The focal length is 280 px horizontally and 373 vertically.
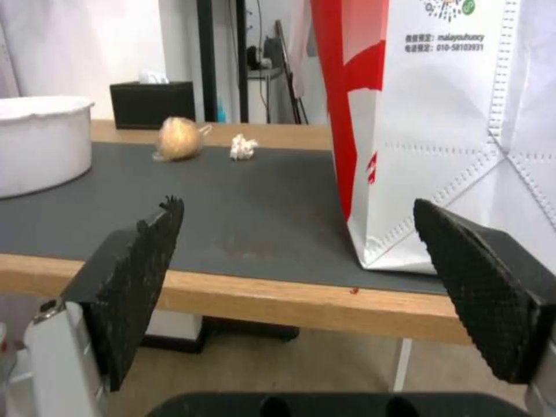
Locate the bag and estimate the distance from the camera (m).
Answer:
(451, 127), 0.229 m

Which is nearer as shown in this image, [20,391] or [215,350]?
[20,391]

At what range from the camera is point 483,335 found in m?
0.086

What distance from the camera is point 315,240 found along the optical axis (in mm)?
328

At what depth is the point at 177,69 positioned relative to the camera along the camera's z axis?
3.312 ft

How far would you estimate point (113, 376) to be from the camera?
0.077 m

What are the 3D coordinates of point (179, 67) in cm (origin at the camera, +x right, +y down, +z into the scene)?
(-36.1, -38.0, 102.4)

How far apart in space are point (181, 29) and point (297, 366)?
1.106m

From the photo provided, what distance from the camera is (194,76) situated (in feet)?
3.775

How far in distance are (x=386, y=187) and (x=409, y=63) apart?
7.9 cm

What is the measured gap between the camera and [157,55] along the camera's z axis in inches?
35.87

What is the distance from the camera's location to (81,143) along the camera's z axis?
492mm

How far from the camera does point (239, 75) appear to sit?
1597 mm

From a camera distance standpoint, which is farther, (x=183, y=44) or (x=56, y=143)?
(x=183, y=44)

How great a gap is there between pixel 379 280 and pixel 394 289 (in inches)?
0.61

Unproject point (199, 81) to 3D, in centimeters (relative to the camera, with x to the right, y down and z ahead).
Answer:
(-33.6, -39.8, 119.8)

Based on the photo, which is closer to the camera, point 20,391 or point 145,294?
point 20,391

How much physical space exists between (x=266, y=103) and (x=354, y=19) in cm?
193.0
